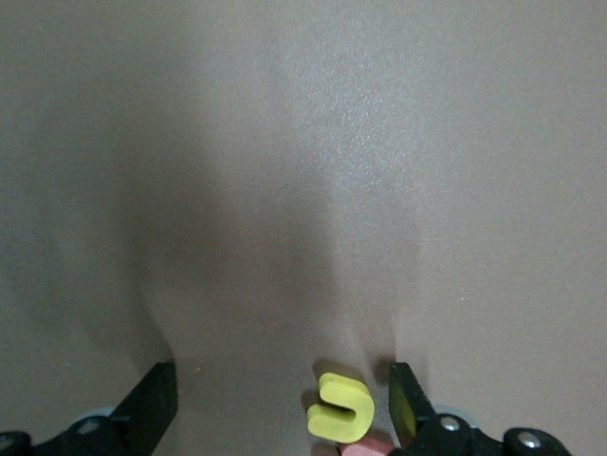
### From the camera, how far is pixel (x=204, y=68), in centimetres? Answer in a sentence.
The range from the camera to pixel (x=204, y=68) is 13.5 centimetres.

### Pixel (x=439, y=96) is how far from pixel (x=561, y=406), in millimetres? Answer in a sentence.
The Euclidean distance from pixel (x=561, y=406) to pixel (x=439, y=96) measures 141 millimetres.

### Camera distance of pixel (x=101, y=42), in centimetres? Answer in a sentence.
The z-distance from the camera to pixel (x=101, y=42) is 13.2 centimetres.

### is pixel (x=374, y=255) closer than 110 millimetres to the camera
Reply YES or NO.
NO.

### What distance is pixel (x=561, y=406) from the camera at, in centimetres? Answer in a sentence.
From the lens, pixel (x=561, y=406) is about 15.7 centimetres away.

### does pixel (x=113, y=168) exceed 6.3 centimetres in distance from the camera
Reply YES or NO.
YES.

